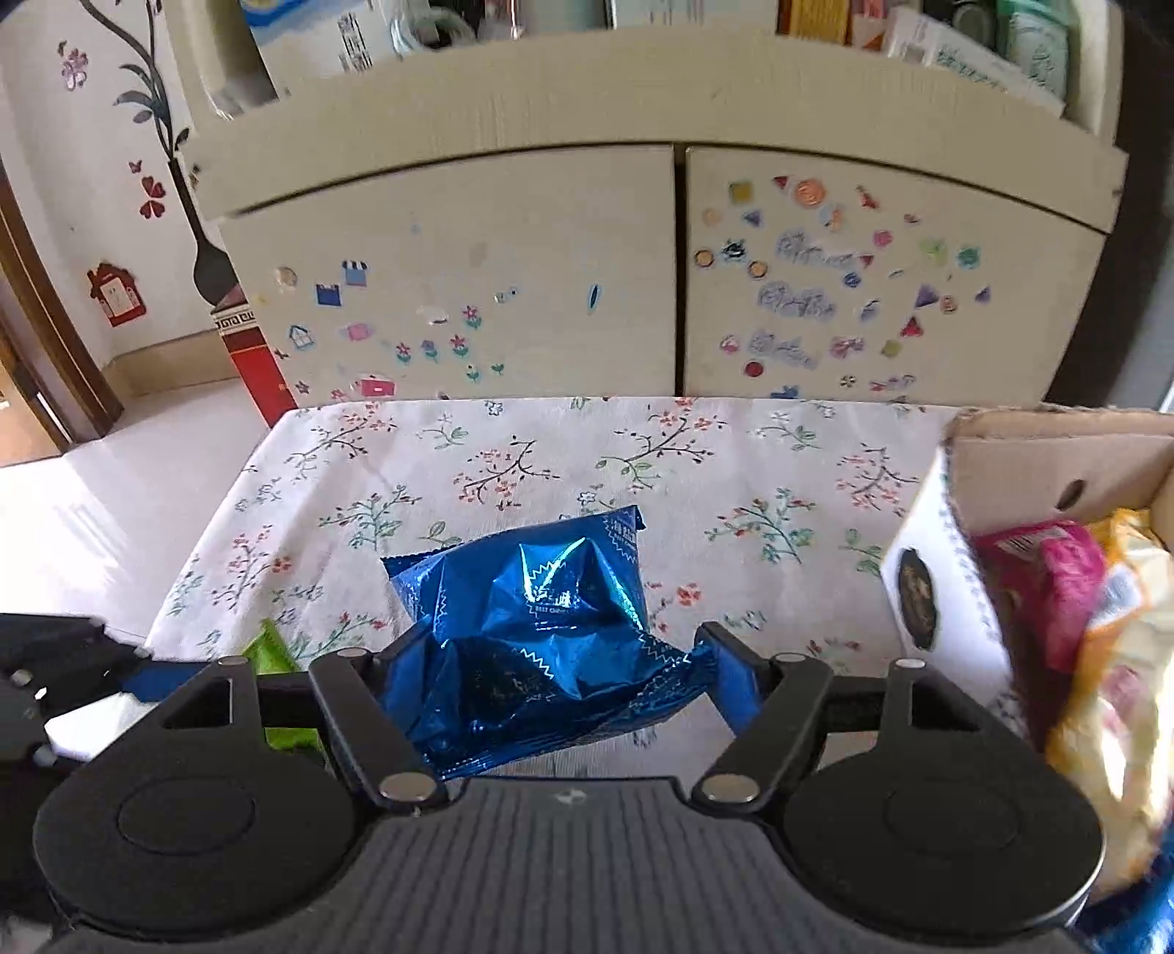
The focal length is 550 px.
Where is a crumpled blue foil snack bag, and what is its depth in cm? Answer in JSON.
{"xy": [536, 610], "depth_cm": 13.0}
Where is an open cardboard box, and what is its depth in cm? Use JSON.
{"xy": [1028, 470], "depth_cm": 15.8}
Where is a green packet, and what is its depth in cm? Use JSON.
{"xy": [272, 654], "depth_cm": 18.1}
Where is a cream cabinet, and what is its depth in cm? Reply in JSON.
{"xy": [661, 279], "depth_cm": 25.6}
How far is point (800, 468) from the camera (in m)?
0.262
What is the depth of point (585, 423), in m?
0.304
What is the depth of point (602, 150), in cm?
20.9
